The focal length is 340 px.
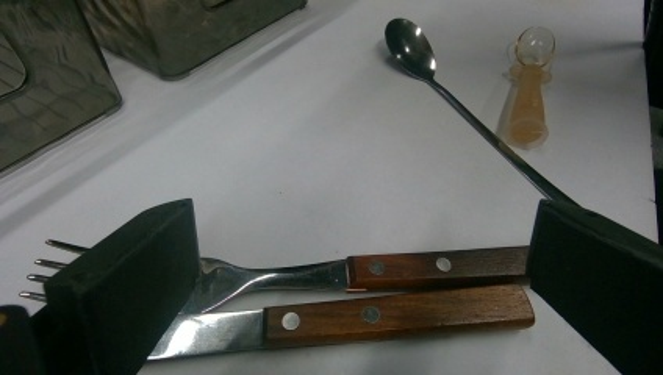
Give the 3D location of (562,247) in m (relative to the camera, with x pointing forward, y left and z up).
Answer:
(0.072, -0.049, -0.013)

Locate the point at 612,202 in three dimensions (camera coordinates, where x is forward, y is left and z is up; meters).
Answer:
(0.175, -0.146, -0.008)

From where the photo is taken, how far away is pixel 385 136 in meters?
0.192

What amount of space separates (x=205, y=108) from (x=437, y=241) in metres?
0.144

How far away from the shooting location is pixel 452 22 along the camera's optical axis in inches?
11.57

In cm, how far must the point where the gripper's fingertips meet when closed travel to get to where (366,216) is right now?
4.4

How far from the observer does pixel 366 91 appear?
217 millimetres

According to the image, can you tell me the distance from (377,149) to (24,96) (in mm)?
164

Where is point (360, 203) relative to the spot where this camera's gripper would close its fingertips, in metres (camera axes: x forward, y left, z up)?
(0.047, -0.004, 0.000)

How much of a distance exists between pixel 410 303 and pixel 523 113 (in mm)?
137

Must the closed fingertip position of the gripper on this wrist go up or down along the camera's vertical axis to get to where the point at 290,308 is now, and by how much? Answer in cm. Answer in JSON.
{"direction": "down", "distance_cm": 3.4}

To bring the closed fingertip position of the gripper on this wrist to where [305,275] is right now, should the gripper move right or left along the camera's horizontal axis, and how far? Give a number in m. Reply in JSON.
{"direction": "left", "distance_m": 0.020}

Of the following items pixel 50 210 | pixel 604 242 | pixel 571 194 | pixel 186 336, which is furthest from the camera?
pixel 571 194

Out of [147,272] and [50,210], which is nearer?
[147,272]

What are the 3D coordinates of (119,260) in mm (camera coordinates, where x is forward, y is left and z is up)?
(61, 38, -13)

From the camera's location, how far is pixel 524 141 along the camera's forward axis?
0.190 meters

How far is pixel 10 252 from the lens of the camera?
0.131 meters

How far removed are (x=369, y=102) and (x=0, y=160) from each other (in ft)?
0.609

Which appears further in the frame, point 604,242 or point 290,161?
point 290,161

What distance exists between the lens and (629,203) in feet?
0.575

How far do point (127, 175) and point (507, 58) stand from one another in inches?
10.71

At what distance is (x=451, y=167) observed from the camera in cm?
18.1

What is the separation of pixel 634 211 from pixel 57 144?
0.293m

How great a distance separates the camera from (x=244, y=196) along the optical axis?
158 mm

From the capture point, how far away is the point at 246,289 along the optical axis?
127 mm

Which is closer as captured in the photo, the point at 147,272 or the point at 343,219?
the point at 147,272

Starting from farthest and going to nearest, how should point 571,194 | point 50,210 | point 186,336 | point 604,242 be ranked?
point 571,194, point 50,210, point 186,336, point 604,242
